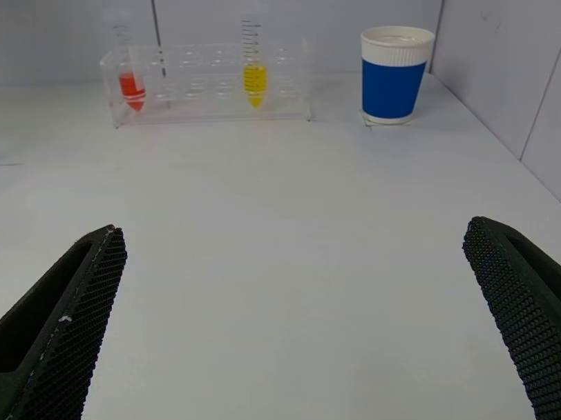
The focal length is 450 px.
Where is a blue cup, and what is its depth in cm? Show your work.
Pixel: (396, 45)
Edges: (363, 75), (422, 75)
Apparent size = 422 − 363 = 59 px
Real size ≈ 6.2 cm
Depth = focal length × real size ÷ apparent size = 450 × 6.2 ÷ 59 = 47.3 cm
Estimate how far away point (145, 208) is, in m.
0.39
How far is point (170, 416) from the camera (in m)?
0.23
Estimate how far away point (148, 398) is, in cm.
23.9
